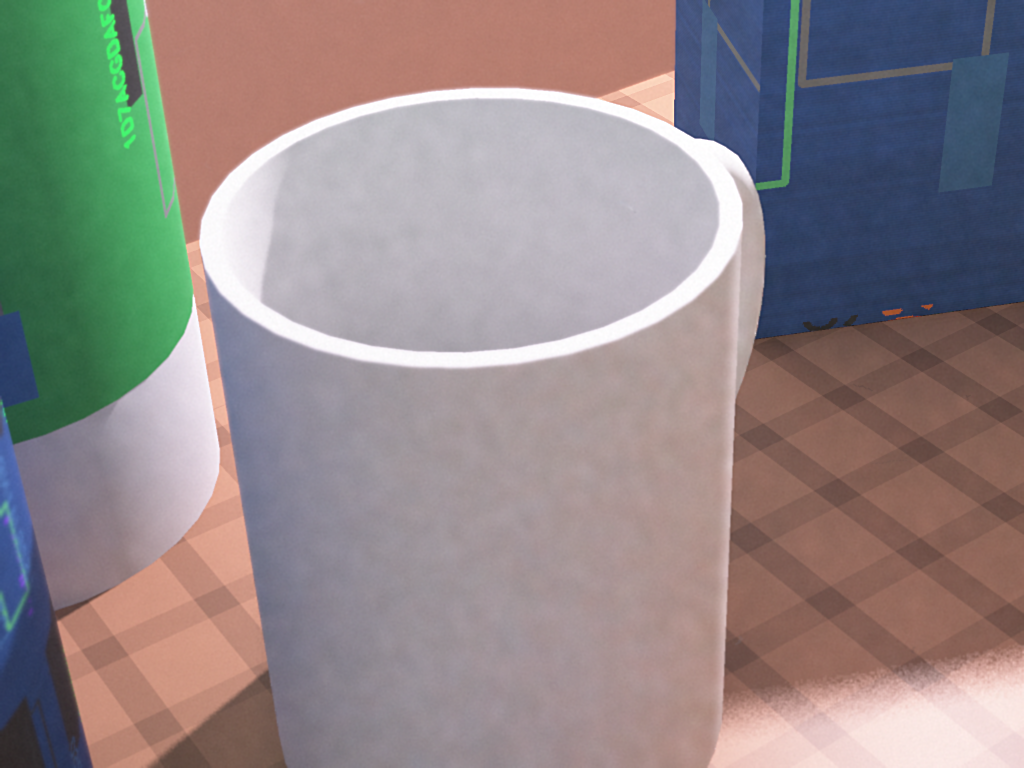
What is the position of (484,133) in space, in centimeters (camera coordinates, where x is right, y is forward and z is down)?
(-0.4, 29.9, -4.1)

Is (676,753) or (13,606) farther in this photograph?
(676,753)

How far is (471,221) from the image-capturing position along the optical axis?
309 millimetres

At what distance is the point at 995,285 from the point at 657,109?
12.6 cm

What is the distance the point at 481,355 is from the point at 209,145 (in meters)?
2.189

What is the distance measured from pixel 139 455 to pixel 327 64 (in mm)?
2259

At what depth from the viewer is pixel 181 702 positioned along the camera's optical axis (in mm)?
327

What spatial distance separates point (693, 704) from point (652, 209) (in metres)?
0.080

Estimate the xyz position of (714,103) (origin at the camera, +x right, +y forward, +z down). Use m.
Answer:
(0.046, 0.412, -0.063)

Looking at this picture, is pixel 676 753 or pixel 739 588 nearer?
pixel 676 753

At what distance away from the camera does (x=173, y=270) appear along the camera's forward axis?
1.125 feet

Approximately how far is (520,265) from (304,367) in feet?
0.259

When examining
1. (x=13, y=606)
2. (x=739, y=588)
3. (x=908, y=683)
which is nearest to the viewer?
(x=13, y=606)

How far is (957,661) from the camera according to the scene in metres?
0.328

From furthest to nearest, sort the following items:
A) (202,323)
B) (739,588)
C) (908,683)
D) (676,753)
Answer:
(202,323) > (739,588) > (908,683) > (676,753)

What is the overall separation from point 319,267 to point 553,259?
1.58 inches

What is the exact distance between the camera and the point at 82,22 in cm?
29.9

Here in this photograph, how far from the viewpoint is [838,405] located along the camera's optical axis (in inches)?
15.41

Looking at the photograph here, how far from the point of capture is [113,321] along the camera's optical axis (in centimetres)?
32.7

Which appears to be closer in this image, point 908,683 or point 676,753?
point 676,753

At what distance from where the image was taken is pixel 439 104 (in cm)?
29.5

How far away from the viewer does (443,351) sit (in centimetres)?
32.3

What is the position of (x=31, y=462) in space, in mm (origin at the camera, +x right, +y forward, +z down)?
(-86, 328, 14)
